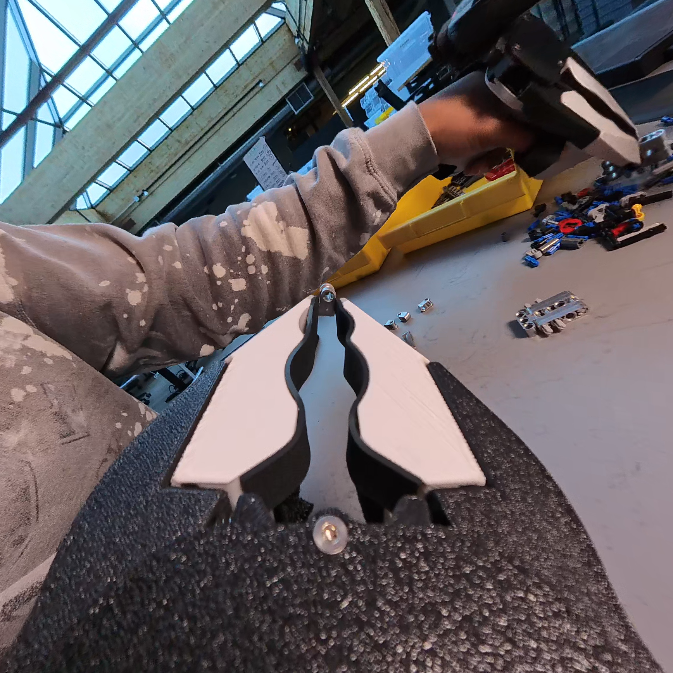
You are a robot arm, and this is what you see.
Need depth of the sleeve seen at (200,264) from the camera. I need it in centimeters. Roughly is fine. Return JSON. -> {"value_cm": 35}
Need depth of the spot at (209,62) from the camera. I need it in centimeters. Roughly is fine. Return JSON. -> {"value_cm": 438}
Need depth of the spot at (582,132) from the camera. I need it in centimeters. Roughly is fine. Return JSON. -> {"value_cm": 23}
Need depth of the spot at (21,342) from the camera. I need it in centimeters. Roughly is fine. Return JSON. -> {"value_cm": 24}
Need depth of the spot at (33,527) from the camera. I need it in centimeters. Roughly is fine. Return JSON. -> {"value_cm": 18}
